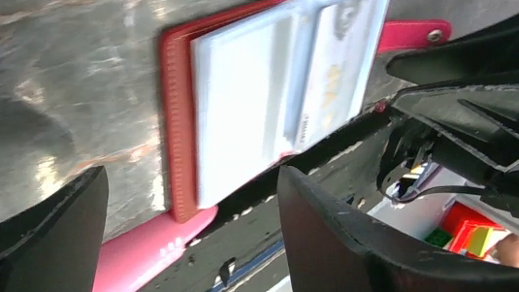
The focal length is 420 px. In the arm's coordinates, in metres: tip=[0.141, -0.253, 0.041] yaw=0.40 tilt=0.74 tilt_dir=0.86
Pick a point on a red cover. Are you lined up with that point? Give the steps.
Red cover: at (404, 36)
Spot straight below the gripper: (137, 131)
Gap right in the image ≈ 0.197 m
Gap up in the image ≈ -0.004 m
Image right, in the arm's axes = (cos(yaw), sin(yaw)) = (cos(0.40), sin(0.40)) = (0.921, 0.389)
Image up, in the arm's axes = (-sin(yaw), cos(yaw)) = (-0.389, 0.921)
Move = gap right × image right + gap up × image up = 0.197 × (0.921, 0.389) + (-0.004) × (-0.389, 0.921) = (0.183, 0.073) m
Target = tip + move = (0.141, -0.253) + (0.183, 0.073) = (0.324, -0.180) m
Distance to move = √(0.183² + 0.073²) = 0.197 m
Lined up (within 0.02 m)? 0.197 ≥ 0.02, so no
